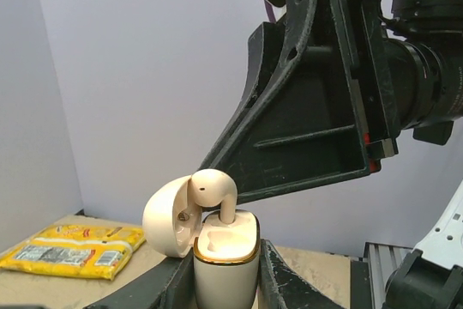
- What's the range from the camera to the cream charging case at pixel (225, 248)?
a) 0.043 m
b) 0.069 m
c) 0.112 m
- c
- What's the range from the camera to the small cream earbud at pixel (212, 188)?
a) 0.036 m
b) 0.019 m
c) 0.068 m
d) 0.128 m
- d
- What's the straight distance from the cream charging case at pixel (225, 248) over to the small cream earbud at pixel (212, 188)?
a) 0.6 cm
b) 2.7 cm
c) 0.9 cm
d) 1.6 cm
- b
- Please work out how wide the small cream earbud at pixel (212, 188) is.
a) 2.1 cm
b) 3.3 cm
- a
